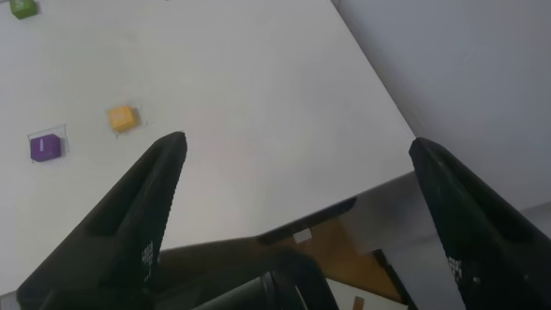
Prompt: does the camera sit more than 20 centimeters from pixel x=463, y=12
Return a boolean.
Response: True

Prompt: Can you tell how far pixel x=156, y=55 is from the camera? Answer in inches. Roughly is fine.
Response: 18

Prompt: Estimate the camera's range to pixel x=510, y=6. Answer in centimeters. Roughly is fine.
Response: 26

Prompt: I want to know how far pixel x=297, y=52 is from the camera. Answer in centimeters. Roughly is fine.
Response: 46

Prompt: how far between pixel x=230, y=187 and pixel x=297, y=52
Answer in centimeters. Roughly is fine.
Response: 23

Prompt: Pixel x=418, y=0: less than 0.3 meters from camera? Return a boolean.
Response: False

